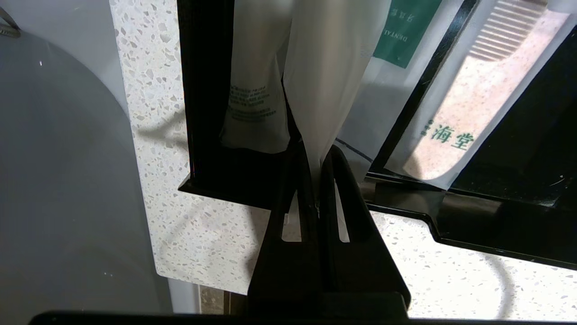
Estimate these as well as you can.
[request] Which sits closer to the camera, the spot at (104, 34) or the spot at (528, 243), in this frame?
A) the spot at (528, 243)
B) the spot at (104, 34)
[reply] A)
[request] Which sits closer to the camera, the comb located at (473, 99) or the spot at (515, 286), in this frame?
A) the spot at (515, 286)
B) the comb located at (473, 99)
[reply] B)
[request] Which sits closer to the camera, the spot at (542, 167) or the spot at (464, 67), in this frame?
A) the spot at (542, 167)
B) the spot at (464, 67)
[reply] B)
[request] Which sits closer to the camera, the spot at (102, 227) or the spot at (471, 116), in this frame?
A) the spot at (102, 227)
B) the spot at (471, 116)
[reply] B)
